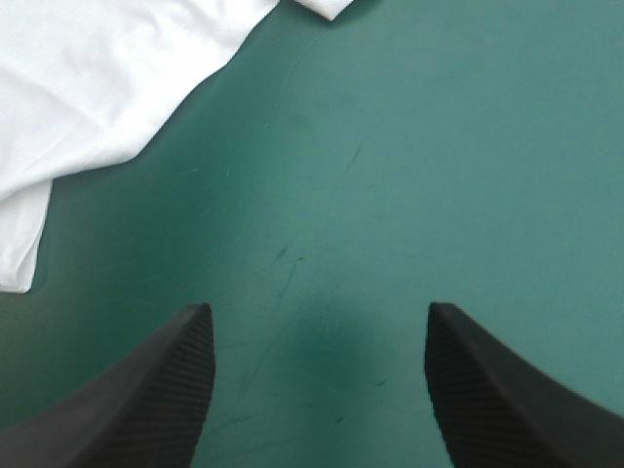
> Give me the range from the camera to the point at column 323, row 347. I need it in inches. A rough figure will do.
12
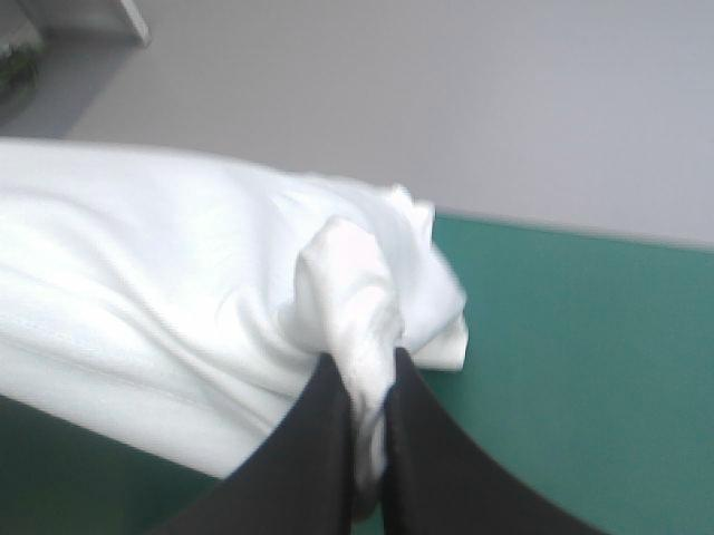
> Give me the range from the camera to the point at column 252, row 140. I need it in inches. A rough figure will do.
27
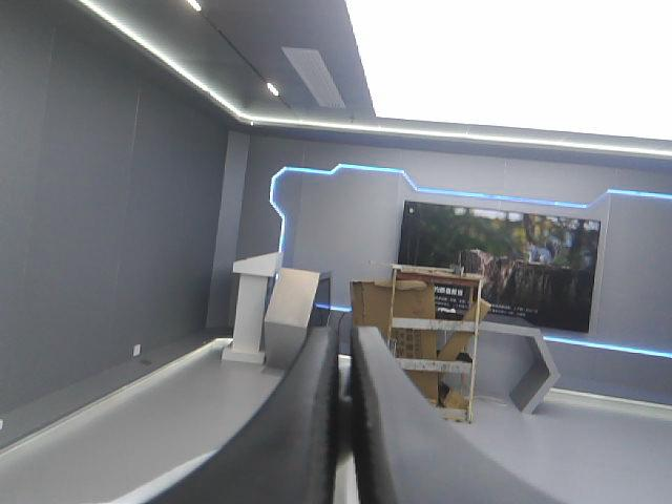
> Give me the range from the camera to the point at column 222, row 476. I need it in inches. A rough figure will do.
3
